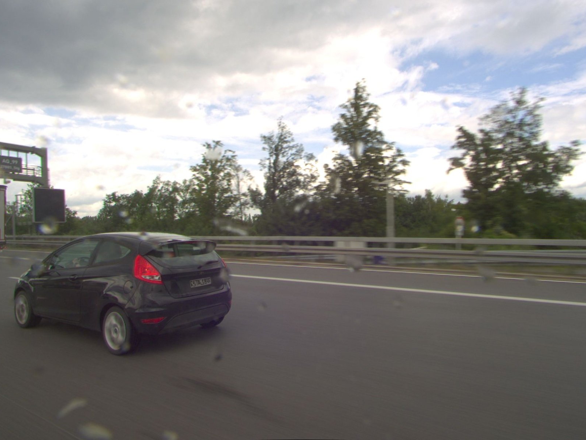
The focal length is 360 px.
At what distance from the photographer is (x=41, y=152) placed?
33603 mm

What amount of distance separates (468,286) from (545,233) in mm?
23750

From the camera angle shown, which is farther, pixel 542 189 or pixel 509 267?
pixel 542 189

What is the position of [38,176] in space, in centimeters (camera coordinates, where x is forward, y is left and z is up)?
(3325, 2307, 378)

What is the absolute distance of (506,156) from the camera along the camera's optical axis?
1104 inches

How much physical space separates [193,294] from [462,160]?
94.2 ft

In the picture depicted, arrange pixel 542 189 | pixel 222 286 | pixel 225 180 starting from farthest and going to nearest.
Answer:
pixel 225 180 > pixel 542 189 > pixel 222 286

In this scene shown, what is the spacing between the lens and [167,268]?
4.06 metres

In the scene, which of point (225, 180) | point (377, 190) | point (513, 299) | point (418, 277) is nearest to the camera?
point (513, 299)

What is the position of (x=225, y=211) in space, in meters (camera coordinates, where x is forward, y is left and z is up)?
(40.56, 7.57, 0.88)

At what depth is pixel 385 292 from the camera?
28.9 ft

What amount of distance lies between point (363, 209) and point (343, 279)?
2050cm

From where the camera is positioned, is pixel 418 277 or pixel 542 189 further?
pixel 542 189

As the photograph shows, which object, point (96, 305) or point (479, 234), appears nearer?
point (96, 305)

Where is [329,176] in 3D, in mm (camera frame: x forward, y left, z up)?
(31278, -3180, 3619)

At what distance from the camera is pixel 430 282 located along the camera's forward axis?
1013 centimetres

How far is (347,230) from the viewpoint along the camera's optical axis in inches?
1169

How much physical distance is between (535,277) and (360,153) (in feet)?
80.8

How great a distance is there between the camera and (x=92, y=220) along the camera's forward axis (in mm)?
53736

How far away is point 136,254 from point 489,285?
894cm

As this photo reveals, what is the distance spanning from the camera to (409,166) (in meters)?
31.7

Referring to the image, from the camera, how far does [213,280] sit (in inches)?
151

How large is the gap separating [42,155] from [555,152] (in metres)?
43.9
